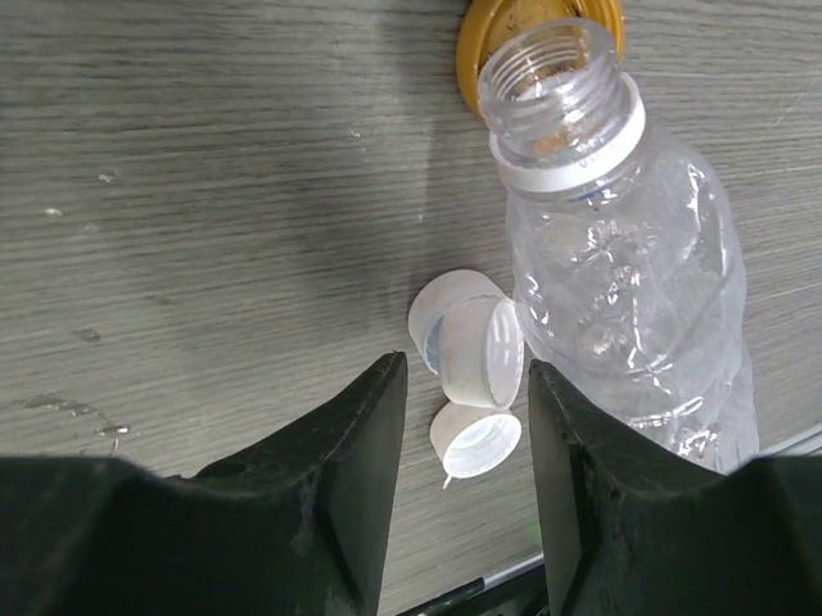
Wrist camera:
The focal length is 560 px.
If you slide a card upward over the picture from the bottom, which of the white cap seen at (x=474, y=433) or the bottle seen at (x=629, y=266) disappears later?
The bottle.
Working up from the photo's lower edge, would the bottle seen at (x=629, y=266) be met later than the white cap seen at (x=474, y=433)?
Yes.
